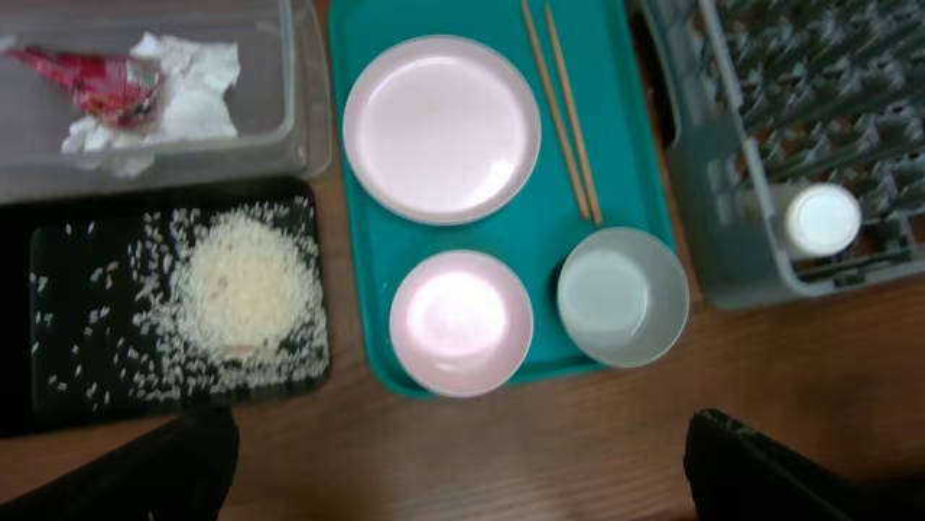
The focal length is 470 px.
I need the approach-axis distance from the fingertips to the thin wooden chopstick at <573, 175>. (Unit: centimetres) 38.5 centimetres.
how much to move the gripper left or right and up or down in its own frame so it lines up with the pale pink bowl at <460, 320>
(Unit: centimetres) 0.3 centimetres left; 16.7 centimetres down.
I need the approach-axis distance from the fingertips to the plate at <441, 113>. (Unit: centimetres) 40.7 centimetres.
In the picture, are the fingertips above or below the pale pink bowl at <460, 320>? Below.
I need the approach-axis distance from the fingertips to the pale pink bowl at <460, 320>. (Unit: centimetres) 29.5 centimetres.
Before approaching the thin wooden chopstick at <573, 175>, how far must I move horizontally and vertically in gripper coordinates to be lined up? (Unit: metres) 0.108 metres right; 0.056 metres down.
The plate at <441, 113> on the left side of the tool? Yes.
